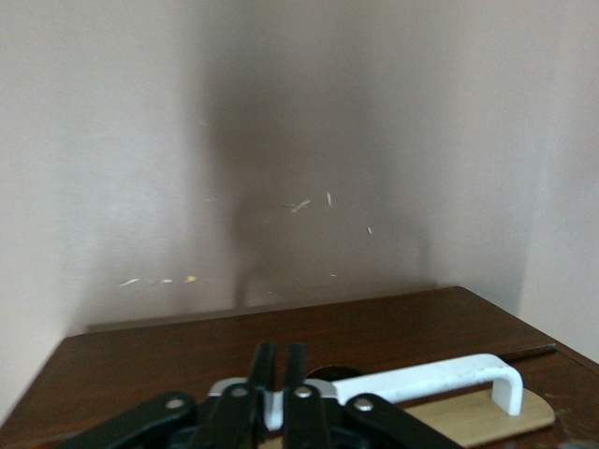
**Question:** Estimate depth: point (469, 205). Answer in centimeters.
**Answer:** 34

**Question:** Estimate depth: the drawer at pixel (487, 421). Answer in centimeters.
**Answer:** 17

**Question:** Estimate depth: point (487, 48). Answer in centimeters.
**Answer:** 30

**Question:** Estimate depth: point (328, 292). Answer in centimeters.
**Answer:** 32

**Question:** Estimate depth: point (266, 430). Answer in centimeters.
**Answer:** 15

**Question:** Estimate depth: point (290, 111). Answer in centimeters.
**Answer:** 27

